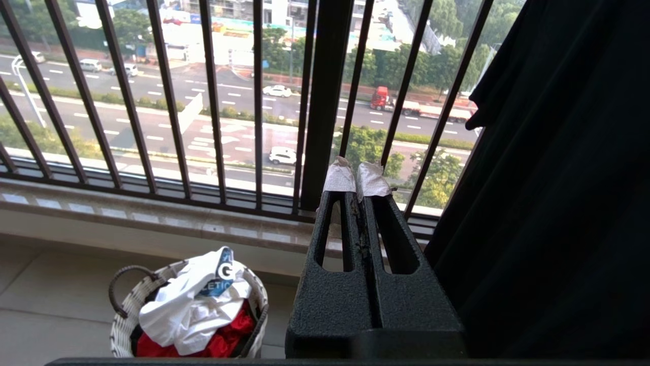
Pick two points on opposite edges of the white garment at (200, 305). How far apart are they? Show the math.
Physical size ≈ 17.5 cm
Edges: (173, 278), (221, 326)
Apparent size = √((221 − 173)² + (326 − 278)²) = 68 px
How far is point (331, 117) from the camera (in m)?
0.96
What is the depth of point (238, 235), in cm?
115.3
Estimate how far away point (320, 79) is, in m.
0.88
